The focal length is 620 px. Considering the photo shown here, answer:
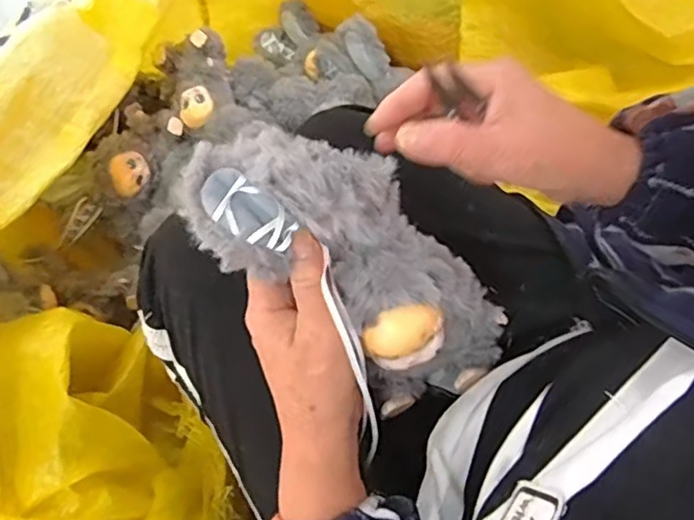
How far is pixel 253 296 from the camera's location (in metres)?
0.338

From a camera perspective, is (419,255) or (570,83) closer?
(419,255)

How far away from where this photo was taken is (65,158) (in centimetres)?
66.9

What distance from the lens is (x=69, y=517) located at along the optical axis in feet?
1.600

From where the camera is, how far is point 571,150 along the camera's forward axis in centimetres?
31.2

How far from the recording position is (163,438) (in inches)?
27.62

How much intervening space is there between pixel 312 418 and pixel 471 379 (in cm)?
12.6

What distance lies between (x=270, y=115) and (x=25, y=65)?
287 millimetres

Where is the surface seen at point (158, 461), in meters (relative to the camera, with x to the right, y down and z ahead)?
(-0.175, 0.187, 0.574)

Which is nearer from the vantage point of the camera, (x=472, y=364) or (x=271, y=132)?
(x=271, y=132)

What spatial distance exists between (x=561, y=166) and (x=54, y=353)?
43.1 cm

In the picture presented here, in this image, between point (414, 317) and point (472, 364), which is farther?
point (472, 364)

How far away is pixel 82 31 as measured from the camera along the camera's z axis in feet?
2.249

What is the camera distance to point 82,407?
508 millimetres

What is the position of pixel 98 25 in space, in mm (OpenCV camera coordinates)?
(-280, -265, 696)

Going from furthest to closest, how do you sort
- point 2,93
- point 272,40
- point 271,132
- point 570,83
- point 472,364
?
point 272,40, point 570,83, point 2,93, point 472,364, point 271,132

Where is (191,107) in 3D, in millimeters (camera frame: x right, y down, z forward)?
(-205, -201, 815)

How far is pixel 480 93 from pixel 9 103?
538 mm

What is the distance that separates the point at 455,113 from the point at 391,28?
0.602 meters

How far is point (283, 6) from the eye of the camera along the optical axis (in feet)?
3.055

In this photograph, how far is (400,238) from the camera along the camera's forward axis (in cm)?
33.3

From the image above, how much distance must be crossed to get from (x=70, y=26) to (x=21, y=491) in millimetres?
481

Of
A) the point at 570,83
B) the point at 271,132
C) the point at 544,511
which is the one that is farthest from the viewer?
the point at 570,83
